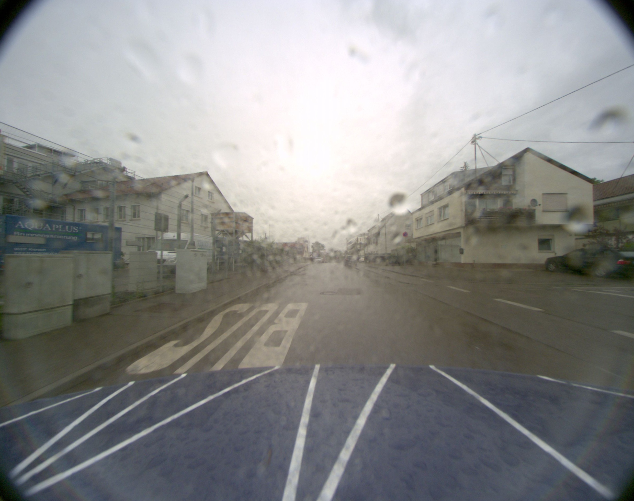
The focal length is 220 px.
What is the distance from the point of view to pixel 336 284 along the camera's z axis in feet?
39.0

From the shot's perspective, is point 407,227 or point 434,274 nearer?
point 434,274

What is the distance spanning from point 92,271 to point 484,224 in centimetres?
2112

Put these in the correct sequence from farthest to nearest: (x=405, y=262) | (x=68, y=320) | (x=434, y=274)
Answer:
(x=405, y=262) → (x=434, y=274) → (x=68, y=320)

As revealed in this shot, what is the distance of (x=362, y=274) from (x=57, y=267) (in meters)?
16.0

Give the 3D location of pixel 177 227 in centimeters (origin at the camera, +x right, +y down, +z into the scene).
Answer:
(-508, -90, 806)

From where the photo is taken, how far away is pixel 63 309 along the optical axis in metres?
4.25

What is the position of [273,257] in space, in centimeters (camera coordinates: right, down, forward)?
(-436, 45, 2170)

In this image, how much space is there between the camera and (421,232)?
26.6 m

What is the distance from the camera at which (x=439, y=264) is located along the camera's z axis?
74.2 feet

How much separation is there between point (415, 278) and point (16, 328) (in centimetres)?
1592

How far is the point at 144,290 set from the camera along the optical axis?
23.2ft

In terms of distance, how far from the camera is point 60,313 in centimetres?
421

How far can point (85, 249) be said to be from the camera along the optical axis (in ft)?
42.0

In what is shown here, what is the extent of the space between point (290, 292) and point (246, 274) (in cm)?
639

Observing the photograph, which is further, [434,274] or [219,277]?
[434,274]

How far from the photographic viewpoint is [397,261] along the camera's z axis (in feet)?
93.0

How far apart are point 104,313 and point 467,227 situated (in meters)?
21.8

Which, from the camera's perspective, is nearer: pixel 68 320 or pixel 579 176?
pixel 68 320

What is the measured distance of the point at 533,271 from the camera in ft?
56.3

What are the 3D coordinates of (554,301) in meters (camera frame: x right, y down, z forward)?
(8.33, 1.70, 7.85)

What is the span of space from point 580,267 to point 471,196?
8.03 m

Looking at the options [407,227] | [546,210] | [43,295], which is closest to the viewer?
[43,295]
